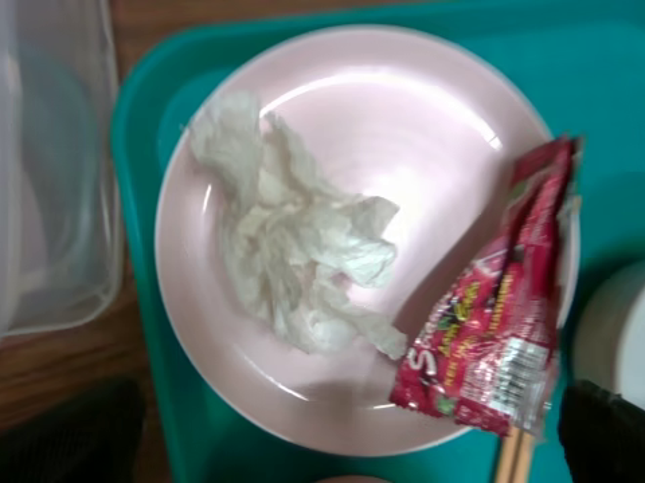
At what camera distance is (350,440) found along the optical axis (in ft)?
0.62

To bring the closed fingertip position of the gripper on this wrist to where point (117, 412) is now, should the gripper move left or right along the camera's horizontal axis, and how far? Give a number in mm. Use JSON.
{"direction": "left", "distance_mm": 46}

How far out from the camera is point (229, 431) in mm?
201

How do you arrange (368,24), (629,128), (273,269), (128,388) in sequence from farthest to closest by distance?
(629,128)
(368,24)
(273,269)
(128,388)

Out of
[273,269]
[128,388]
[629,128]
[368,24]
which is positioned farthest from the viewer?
[629,128]

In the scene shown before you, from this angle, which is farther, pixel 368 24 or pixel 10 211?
pixel 368 24

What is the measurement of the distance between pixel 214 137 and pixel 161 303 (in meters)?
0.07

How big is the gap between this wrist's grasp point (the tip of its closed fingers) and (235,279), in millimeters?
95

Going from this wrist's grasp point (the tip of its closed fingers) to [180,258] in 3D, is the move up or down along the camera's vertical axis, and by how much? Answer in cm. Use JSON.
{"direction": "up", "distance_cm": 2.7}

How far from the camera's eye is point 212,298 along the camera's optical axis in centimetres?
19.2

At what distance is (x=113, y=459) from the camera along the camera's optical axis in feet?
0.29

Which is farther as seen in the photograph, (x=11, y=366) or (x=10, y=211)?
(x=11, y=366)

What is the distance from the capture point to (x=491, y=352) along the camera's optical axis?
0.18m

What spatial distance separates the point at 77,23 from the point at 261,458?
0.21m

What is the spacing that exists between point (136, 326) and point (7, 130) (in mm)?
119

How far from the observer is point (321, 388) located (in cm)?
19.9

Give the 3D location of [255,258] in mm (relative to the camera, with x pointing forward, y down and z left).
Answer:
(176, 7, 26)

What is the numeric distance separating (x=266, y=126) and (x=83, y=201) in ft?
0.28

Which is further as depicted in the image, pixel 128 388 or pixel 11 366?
pixel 11 366

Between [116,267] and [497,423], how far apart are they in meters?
0.18

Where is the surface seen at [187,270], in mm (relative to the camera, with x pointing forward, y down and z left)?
(185, 12, 55)

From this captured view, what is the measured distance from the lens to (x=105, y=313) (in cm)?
20.0

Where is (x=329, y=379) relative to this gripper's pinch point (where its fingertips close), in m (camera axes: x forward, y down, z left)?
(0.105, 0.029, 0.002)

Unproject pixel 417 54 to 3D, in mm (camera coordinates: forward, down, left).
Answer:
(189, -82, -42)

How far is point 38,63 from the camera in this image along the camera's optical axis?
193 millimetres

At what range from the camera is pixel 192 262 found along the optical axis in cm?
18.6

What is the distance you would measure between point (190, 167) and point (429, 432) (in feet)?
0.50
